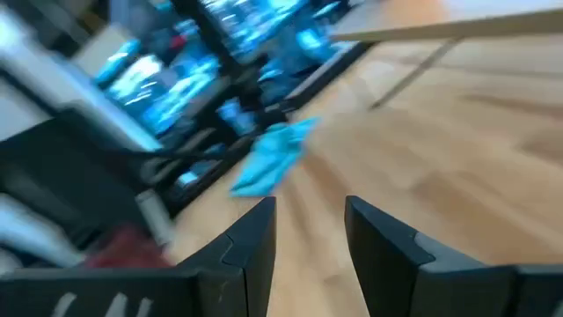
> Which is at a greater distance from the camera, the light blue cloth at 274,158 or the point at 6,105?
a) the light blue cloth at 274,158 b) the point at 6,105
b
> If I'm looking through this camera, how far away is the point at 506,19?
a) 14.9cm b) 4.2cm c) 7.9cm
a
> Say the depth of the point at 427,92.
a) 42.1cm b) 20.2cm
a
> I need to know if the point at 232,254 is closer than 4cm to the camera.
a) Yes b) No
b
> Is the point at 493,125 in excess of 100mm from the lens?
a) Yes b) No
a
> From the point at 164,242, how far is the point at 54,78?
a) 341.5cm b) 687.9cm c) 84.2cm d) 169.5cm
a
